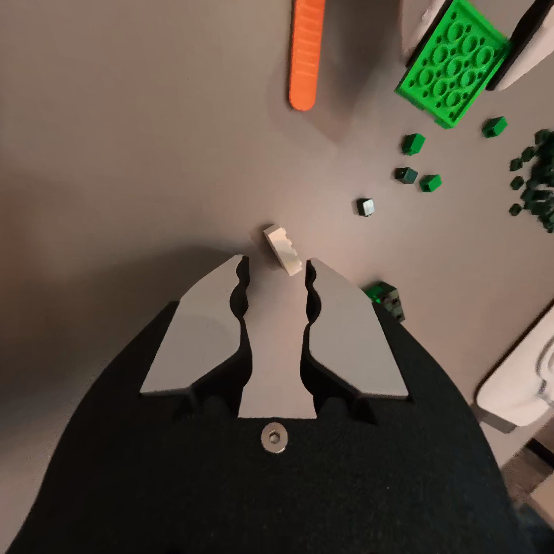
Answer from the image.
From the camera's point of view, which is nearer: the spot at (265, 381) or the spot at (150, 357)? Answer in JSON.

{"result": "spot at (150, 357)"}

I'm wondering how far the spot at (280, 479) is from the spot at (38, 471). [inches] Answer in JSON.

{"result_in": 9.7}

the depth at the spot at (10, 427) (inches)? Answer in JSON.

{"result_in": 6.2}

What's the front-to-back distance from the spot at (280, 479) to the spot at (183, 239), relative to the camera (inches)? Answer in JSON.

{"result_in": 4.0}

